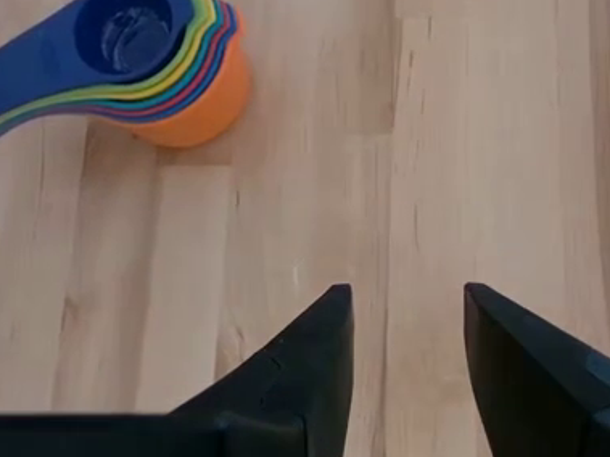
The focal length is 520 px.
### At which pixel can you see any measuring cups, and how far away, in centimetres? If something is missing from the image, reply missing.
(111, 58), 26.2 centimetres

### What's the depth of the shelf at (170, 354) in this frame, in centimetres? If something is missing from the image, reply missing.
missing

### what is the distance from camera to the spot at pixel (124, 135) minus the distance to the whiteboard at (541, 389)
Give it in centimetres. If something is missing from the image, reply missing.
missing

